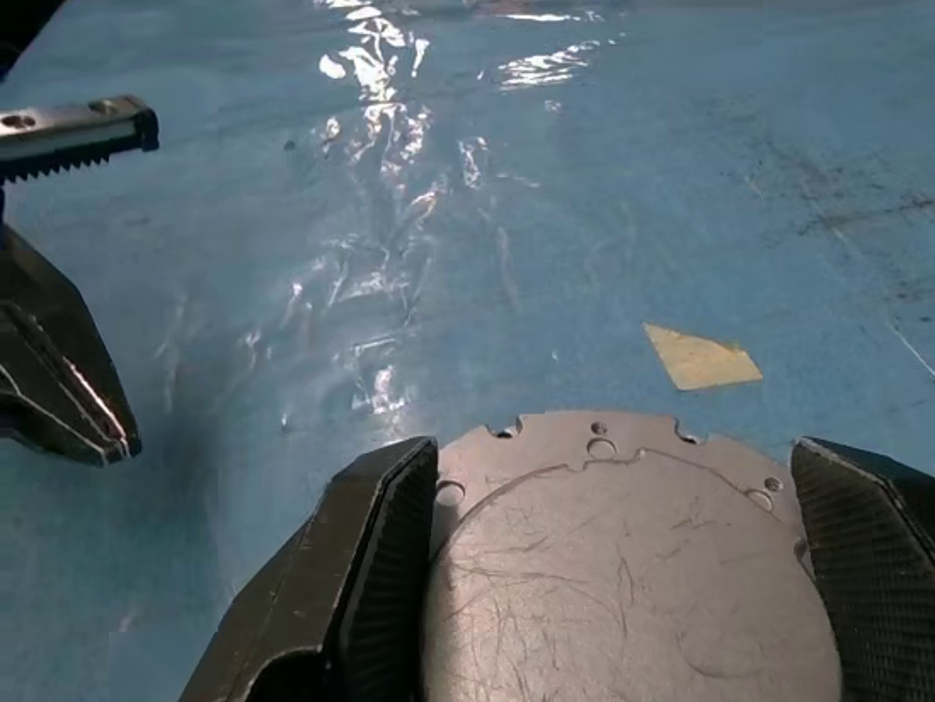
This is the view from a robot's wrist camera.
Prompt: would the small tan scrap travel farther from the camera or closer to it on its way to the lid?
1) farther
2) closer
Response: 2

Prompt: Which way does the lid have to go in the picture to reach the small tan scrap? Up or down?
1) up
2) down
Response: 1

Prompt: To get the lid to the horizontal middle of the wrist-camera image, which way does it need to be moved sideways?
1) right
2) left
Response: 2

Prompt: Does the small tan scrap need moving right or left to be centred horizontally in the frame?
1) left
2) right
Response: 1

